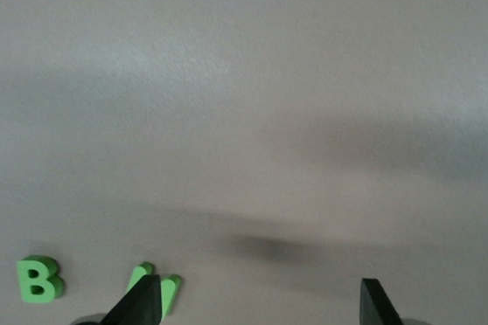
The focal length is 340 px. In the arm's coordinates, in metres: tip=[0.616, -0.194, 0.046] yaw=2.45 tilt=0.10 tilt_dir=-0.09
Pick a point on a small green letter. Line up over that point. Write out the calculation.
Small green letter: at (41, 285)
Going straight down, the gripper lands at: (273, 251)
Error right in the image ≈ -0.156 m
Error up in the image ≈ -0.022 m
Image right, in the arm's axes = (cos(yaw), sin(yaw)) = (cos(2.45), sin(2.45)) = (-0.770, 0.638)
Image up, in the arm's axes = (-sin(yaw), cos(yaw)) = (-0.638, -0.770)
Move = error right × image right + error up × image up = -0.156 × (-0.770, 0.638) + (-0.022) × (-0.638, -0.770) = (0.134, -0.083) m
New position = tip + move = (0.616, -0.194) + (0.134, -0.083) = (0.750, -0.277) m
Distance to move = √(0.134² + (-0.083)²) = 0.158 m
Lined up already (within 0.02 m)? 0.158 ≥ 0.02, so no
